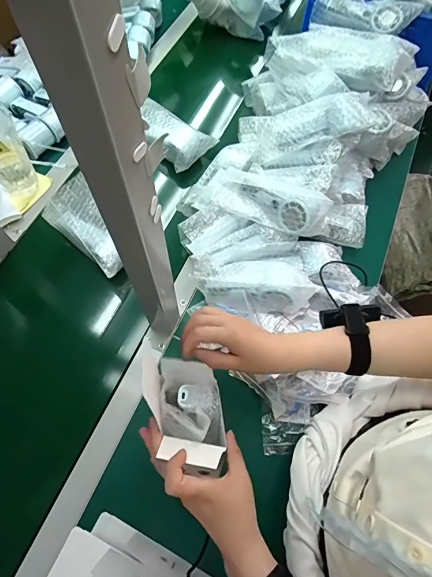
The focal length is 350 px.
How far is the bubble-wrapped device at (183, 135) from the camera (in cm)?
73.5
